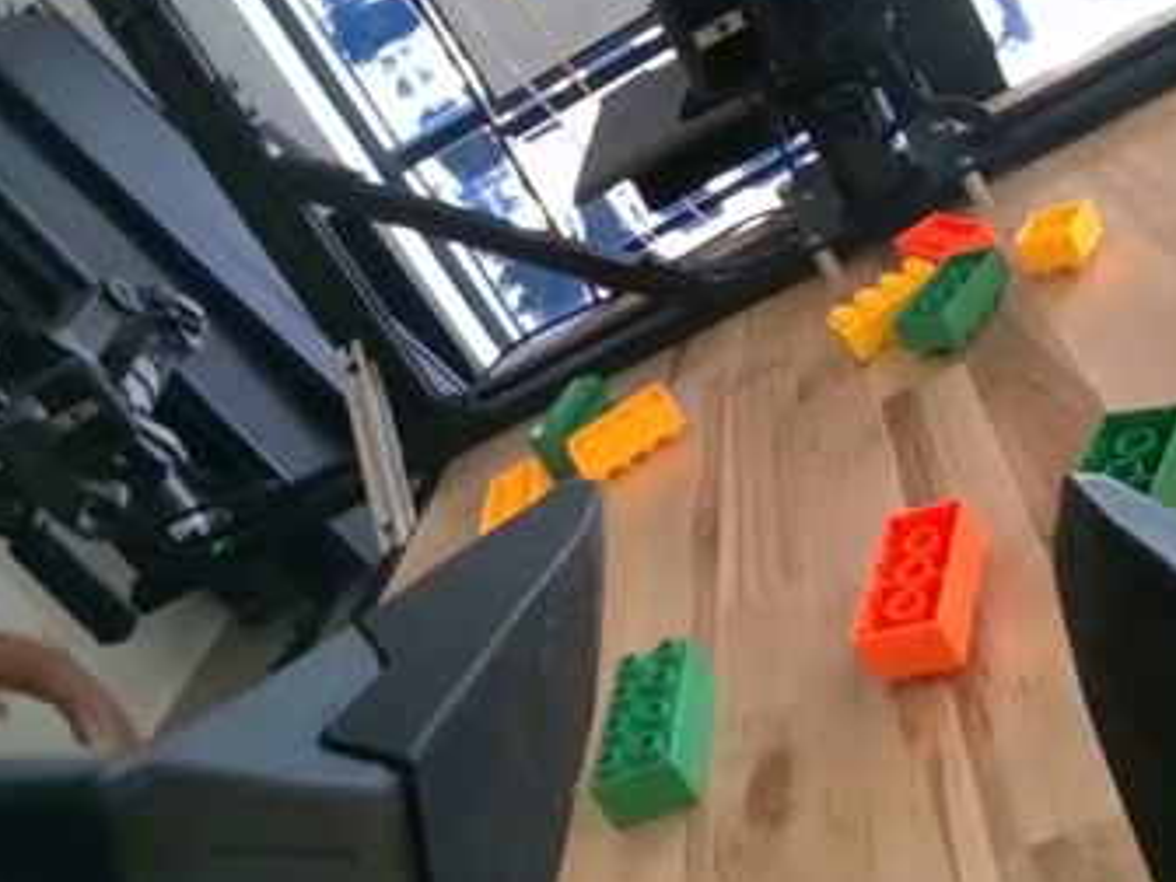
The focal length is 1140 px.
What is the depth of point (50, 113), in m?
2.658
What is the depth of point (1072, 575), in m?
0.100
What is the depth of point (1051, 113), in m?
0.745
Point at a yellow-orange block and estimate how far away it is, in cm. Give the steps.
Pixel: (638, 425)
Edges: (576, 464), (674, 403)
Apparent size = sqrt((674 - 576)^2 + (464 - 403)^2) = 115 px
Actual size ≈ 6.5 cm
Distance from the camera = focal length * actual size / apparent size = 1140 * 6.5 / 115 = 64.4 cm
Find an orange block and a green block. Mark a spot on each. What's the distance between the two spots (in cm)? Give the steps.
Orange block: at (911, 621), depth ≈ 36.4 cm
Green block: at (649, 782), depth ≈ 37.2 cm
Offset across the image ≈ 10.1 cm
Depth offset = 37.2 - 36.4 = 0.8 cm
Straight-line distance = sqrt(offset across the image^2 + depth offset^2) = sqrt(10.1^2 + 0.8^2) = 10.1 cm
